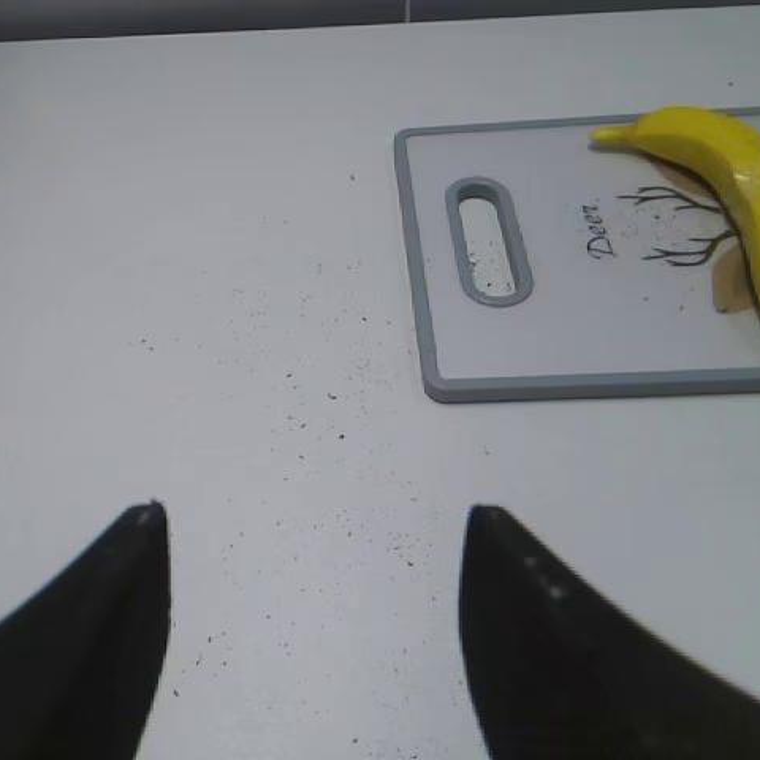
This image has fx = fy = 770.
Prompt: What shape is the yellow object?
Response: Long and curved

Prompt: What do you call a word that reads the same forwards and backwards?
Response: A palindrome

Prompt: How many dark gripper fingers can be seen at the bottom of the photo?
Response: There are two dark gripper fingers.

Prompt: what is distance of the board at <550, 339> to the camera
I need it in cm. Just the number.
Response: 41.4

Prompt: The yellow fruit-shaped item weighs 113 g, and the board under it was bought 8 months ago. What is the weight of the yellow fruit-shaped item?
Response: 113 g

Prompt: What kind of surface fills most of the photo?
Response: A white, speckled tabletop

